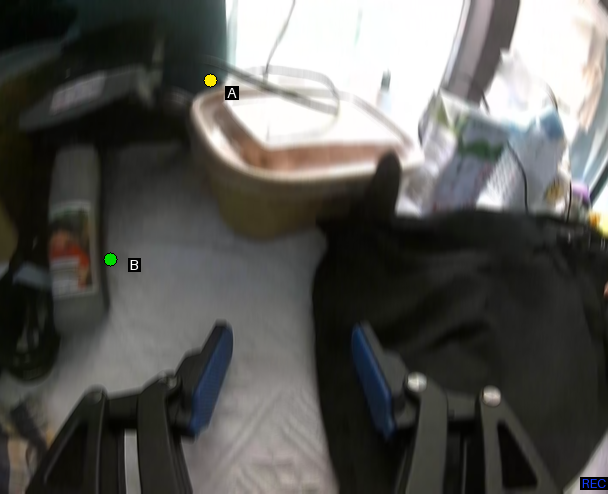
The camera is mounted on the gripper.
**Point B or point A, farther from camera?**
Point A.

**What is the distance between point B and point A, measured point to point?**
16.8 centimetres.

